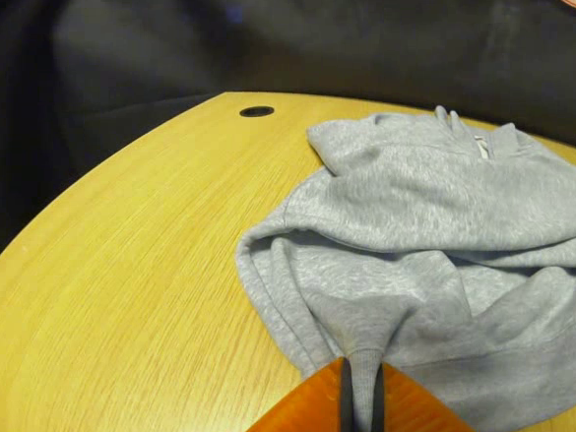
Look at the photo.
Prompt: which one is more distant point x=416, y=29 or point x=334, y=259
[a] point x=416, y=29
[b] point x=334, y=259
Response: a

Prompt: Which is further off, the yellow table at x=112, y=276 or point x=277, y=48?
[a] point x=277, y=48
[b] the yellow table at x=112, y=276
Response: a

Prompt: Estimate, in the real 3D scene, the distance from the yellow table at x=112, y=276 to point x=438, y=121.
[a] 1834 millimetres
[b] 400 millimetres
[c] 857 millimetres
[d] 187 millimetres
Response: b

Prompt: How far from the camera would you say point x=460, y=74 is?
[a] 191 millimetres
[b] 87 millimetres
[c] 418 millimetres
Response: c

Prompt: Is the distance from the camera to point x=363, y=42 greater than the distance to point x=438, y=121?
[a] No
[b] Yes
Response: b

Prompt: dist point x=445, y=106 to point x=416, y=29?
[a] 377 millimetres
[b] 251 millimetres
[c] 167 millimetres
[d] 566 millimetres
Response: c

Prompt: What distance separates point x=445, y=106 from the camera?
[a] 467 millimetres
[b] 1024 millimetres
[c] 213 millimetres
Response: a

